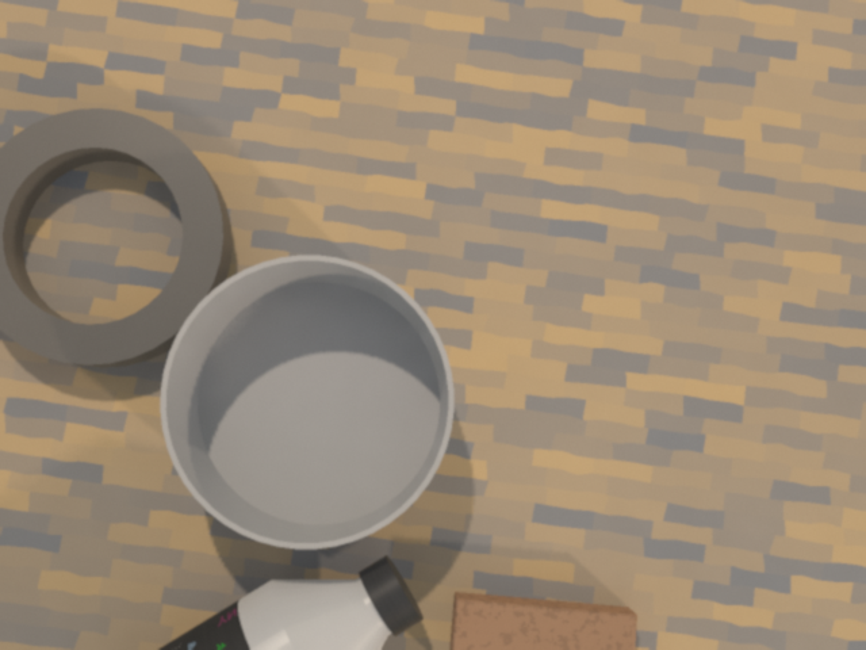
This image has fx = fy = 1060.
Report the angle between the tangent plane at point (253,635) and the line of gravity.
approx. 54°
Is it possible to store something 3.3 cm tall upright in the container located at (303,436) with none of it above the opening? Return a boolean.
true
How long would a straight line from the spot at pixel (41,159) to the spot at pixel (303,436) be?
approx. 16.3 cm
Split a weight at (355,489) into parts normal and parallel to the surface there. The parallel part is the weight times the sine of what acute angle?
approx. 0°
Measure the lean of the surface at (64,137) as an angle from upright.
approx. 90°
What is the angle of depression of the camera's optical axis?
approx. 85°
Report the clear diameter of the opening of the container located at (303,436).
approx. 10.9 cm
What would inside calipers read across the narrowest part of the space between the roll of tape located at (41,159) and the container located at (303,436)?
approx. 0.7 cm
